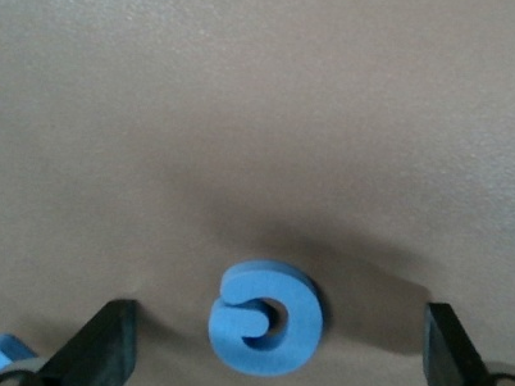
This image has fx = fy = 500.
Are the gripper fingertips closer than 4 centimetres to the curled blue letter at <245, 344>? (Y/N)

Y

